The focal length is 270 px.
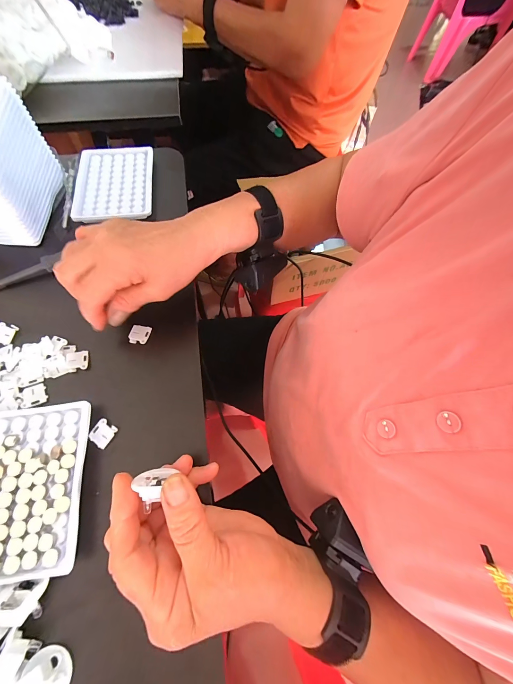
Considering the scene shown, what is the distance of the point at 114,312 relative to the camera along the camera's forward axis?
0.835 ft

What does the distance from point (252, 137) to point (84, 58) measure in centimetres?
33.0

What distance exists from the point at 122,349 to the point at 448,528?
308mm

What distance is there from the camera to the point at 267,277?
0.323 metres

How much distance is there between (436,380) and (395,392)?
27 millimetres

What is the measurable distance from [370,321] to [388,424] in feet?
0.254

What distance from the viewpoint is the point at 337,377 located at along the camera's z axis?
0.227 meters

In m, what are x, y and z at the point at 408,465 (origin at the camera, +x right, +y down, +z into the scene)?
(0.102, 0.082, 0.179)

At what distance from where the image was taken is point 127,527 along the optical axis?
0.170 meters

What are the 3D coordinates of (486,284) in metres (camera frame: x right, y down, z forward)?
(0.133, -0.033, 0.154)

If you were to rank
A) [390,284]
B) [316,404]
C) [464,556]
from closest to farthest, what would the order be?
1. [464,556]
2. [390,284]
3. [316,404]

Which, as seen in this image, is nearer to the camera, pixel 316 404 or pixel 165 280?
pixel 165 280

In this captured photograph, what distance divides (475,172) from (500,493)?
0.609 ft

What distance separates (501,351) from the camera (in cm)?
14.8

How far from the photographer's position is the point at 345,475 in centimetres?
21.8

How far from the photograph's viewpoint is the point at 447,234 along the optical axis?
0.175 m

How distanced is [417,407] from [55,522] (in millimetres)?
289

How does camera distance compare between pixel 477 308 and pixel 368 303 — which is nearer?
pixel 477 308

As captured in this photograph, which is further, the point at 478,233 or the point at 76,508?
the point at 76,508

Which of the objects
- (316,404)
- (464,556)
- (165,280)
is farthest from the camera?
(316,404)

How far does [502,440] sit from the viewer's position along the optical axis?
0.145 m

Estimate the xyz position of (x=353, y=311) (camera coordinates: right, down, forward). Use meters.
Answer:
(0.081, -0.026, 0.224)

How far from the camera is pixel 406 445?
181 mm
